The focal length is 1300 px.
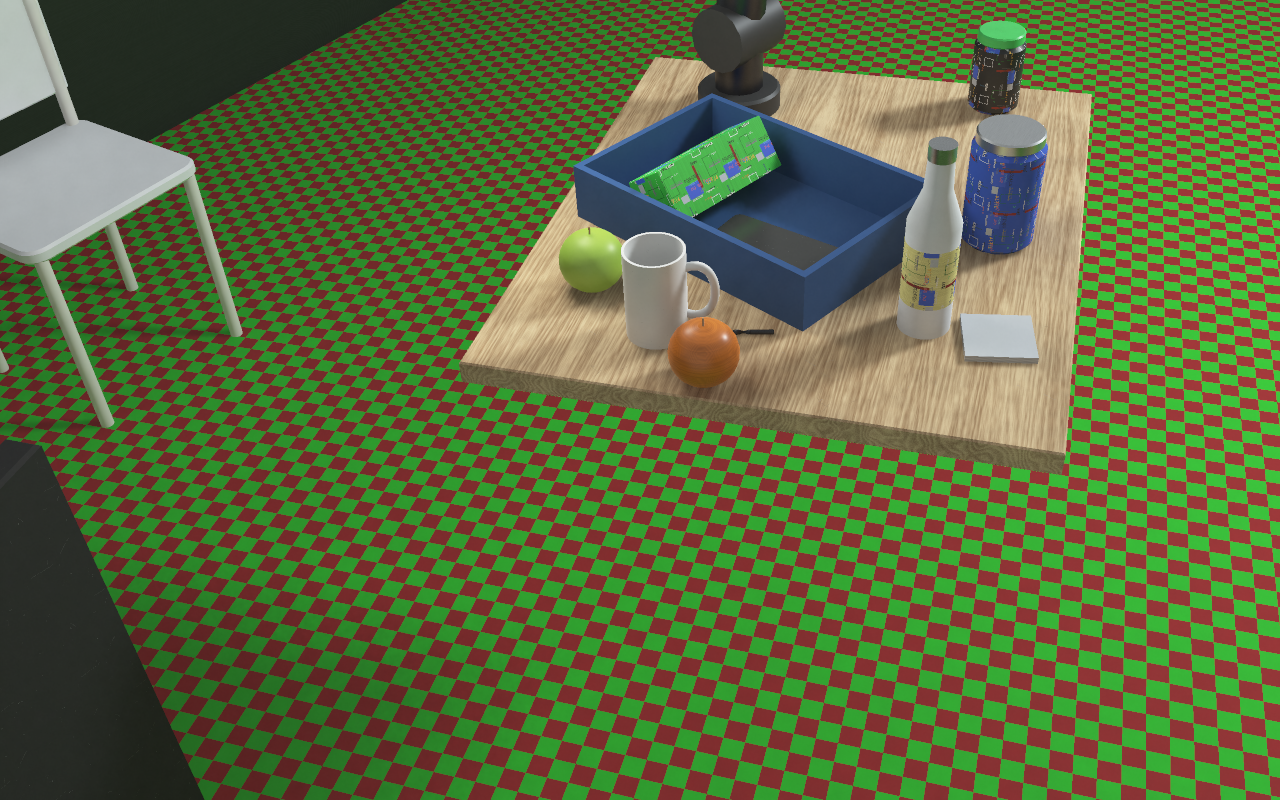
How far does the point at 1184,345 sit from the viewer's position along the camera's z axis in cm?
289.0

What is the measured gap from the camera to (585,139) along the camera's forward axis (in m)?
3.750

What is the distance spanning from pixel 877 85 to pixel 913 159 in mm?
225

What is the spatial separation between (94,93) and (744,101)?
2.518m

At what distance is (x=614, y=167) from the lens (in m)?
1.699

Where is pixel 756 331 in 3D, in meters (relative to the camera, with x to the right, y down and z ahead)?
(0.133, -0.078, 1.484)

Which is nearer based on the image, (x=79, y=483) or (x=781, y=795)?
(x=781, y=795)

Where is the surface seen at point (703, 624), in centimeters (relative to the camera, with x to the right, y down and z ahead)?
(11.4, 40.5, 234.3)

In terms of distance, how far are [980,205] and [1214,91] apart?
104.45 inches

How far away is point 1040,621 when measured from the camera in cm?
231.1

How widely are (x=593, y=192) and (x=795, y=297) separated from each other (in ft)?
1.092

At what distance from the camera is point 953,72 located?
3.961m

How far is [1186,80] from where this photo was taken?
12.626ft

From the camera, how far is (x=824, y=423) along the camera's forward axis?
1376 mm

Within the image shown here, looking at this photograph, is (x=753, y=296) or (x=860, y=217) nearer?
(x=753, y=296)

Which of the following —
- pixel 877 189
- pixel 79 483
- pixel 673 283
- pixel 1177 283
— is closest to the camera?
pixel 673 283

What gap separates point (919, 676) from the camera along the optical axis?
223.2 cm
